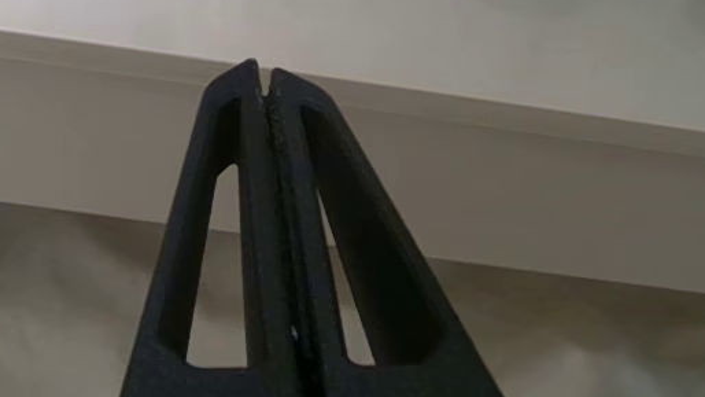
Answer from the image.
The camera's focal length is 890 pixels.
- Would you say pixel column 103, row 260 lies more than 45 inches from where the camera is? True or false?
- false
- Would you say pixel column 45, row 138 lies more than 10 inches from where the camera is? True or false?
- true
- Would you say pixel column 648, row 187 lies more than 8.1 inches from where the camera is? True or false?
- true
- Would you say pixel column 450, row 55 lies more than 30 inches from where the camera is? True or false?
- false
- Would you say pixel column 498, row 276 lies more than 40 inches from where the camera is? True or false?
- false
- Would you say pixel column 671, row 234 lies more than 8 inches from where the camera is? True or false?
- true
- Tell me the distance from the viewpoint to pixel column 221, row 35. In inches, please.
- 16.6 inches
